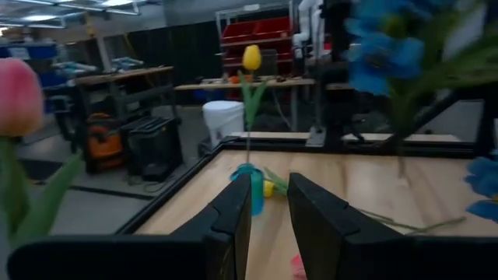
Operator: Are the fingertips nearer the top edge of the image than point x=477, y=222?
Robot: Yes.
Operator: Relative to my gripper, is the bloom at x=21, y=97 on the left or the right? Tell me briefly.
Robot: Easy: left.
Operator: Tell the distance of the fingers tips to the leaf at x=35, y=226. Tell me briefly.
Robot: Around 14.0cm, I'd say.
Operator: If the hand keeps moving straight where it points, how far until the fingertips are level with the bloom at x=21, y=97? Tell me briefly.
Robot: 4.7cm.
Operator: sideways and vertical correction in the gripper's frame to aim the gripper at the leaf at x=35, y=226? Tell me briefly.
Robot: Move 13.3cm left and 3.9cm down.
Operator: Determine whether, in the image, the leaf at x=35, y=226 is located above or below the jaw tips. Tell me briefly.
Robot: In the image, the leaf at x=35, y=226 is below the jaw tips.
